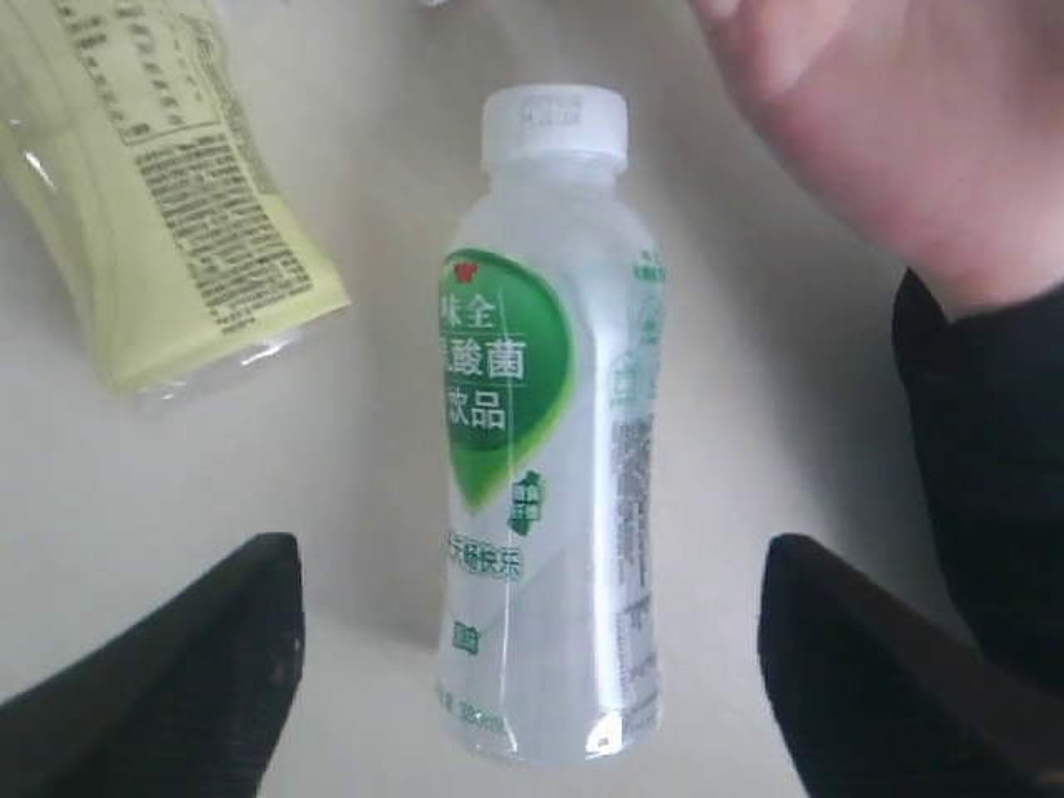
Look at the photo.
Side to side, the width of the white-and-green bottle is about 55 mm.
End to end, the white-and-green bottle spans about 170 mm.
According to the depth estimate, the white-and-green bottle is 204 mm from the camera.
